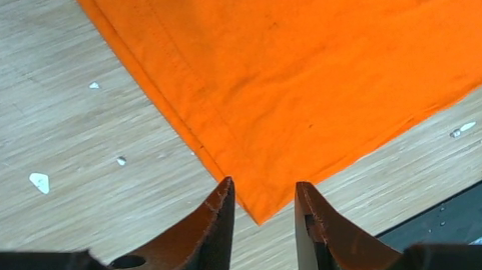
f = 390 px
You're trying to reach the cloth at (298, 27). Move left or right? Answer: Right.
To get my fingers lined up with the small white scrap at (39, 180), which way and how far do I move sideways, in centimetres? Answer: 13.6 centimetres to the left.
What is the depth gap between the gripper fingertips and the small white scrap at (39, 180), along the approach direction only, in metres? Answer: 0.047 metres.
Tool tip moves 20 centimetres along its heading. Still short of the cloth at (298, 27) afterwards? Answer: No.
